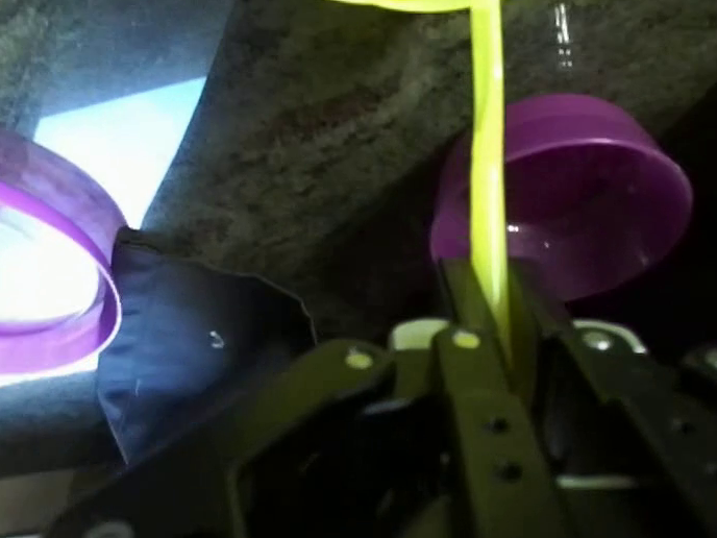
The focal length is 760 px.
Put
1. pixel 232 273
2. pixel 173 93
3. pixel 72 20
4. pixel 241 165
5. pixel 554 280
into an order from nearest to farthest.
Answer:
pixel 72 20 < pixel 173 93 < pixel 241 165 < pixel 554 280 < pixel 232 273

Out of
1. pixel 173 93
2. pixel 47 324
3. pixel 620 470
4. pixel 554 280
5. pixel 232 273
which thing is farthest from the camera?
pixel 47 324

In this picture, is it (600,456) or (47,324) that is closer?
(600,456)

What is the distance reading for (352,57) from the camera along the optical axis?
330 mm

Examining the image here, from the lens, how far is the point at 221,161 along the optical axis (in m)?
0.38

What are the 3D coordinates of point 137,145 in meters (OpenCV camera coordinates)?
(-0.108, -0.060, 0.367)

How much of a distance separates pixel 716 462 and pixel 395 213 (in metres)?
0.33

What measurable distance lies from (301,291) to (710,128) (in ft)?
0.80

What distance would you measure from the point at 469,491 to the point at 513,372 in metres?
0.06

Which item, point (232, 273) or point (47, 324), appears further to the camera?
point (47, 324)

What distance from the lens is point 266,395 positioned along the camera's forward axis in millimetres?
113

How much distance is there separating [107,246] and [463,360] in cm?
33.7

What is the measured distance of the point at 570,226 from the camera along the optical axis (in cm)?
41.1

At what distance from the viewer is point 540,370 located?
0.450ft

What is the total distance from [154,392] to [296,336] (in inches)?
5.33

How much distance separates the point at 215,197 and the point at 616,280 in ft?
0.70

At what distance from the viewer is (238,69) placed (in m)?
0.33

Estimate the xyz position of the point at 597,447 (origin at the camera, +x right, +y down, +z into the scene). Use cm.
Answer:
(3.4, 2.5, 11.0)

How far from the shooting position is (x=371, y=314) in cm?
49.3

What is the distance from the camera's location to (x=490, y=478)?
0.291ft

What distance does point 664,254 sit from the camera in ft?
1.23

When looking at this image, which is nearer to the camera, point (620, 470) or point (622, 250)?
point (620, 470)

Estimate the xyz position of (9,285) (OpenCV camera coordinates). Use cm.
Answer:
(-20.6, 0.9, 45.0)
